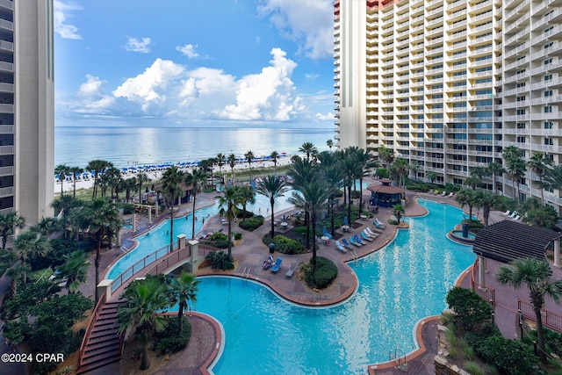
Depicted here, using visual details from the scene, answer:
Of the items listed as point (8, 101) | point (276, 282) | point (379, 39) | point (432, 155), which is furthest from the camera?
point (379, 39)

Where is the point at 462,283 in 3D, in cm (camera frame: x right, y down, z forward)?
(1309, 691, 2108)

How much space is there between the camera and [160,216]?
135ft

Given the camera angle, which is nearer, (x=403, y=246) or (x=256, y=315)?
(x=256, y=315)

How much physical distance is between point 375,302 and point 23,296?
20.2 m

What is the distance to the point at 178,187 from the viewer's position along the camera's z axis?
95.9ft

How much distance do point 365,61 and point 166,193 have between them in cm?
6670

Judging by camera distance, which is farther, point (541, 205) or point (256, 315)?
point (541, 205)

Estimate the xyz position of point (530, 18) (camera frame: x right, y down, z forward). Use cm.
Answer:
(3438, -2320, 4019)

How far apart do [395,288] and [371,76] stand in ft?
229

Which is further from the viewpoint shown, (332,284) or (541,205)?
(541,205)

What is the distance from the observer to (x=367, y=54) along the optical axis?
78000mm

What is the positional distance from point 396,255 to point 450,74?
48.9 metres

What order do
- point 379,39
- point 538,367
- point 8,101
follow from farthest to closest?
point 379,39 > point 8,101 > point 538,367

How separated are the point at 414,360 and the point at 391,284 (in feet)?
26.9

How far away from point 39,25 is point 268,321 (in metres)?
35.4

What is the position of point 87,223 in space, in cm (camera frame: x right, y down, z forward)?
(-1301, 242, 1962)

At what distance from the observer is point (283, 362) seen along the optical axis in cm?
1469

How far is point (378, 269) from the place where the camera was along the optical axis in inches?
971

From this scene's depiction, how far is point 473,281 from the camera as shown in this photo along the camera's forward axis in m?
17.8

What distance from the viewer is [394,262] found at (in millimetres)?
25953

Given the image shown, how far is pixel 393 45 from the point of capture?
71.6m

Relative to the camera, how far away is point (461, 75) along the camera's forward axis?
185ft
